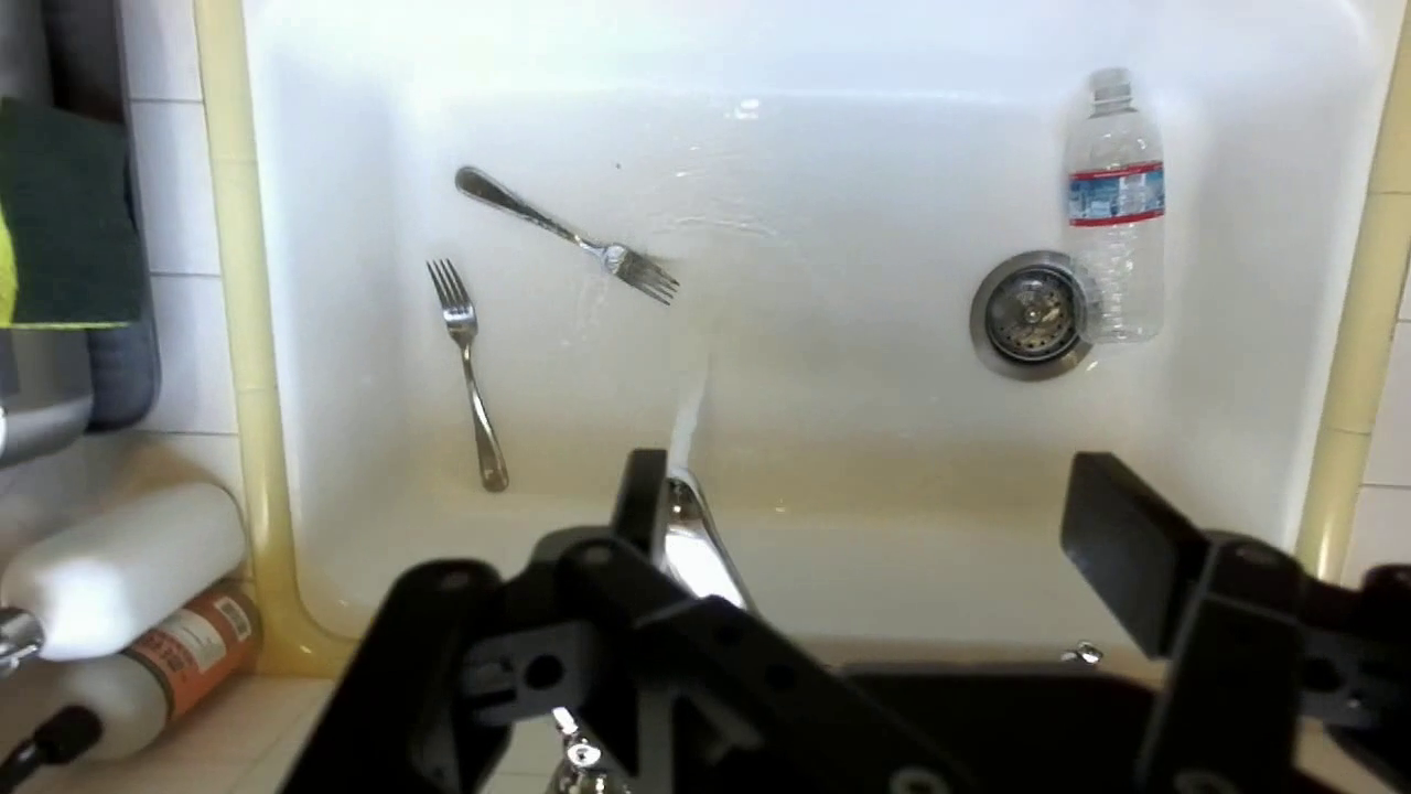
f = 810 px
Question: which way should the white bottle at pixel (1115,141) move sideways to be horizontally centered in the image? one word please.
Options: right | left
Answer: left

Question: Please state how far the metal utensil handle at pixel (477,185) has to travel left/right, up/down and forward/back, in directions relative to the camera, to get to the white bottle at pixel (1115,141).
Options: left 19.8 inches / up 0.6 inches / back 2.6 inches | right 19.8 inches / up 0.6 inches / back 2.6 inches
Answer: right 19.8 inches / up 0.6 inches / back 2.6 inches

